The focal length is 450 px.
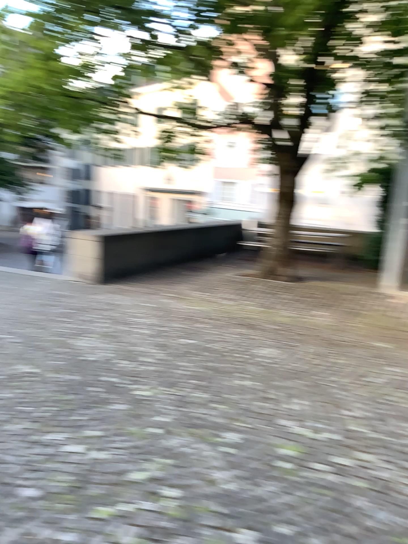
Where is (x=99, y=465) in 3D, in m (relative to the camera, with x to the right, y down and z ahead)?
(-0.51, 0.99, 2.23)

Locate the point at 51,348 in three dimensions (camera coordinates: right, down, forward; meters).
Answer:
(-1.40, 0.76, 4.15)

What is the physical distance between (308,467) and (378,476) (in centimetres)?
33

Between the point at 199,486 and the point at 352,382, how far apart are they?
5.89ft

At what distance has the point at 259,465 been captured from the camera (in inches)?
89.0

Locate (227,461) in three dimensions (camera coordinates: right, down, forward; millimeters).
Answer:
(123, 992, 2289)

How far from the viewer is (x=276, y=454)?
2361mm

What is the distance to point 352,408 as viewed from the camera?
296 cm

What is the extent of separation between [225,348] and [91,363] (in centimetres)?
124

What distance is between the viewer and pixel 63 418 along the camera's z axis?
274cm

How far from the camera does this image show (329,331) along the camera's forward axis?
4.92 metres

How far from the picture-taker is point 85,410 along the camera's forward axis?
2.87 meters

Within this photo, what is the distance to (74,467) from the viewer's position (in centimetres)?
221

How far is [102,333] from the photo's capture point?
4703 millimetres

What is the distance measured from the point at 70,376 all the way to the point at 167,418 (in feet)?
3.50

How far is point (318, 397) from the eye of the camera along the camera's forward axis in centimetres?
313

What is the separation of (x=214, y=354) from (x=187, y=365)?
375 mm
